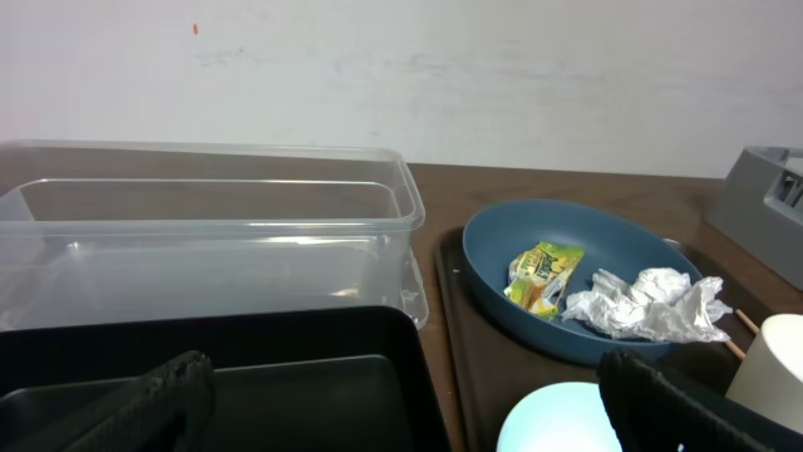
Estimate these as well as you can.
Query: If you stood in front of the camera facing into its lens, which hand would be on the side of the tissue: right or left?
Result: left
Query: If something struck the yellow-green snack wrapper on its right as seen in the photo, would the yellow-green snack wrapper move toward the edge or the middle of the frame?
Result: the middle
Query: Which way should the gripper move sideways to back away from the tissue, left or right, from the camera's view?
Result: left
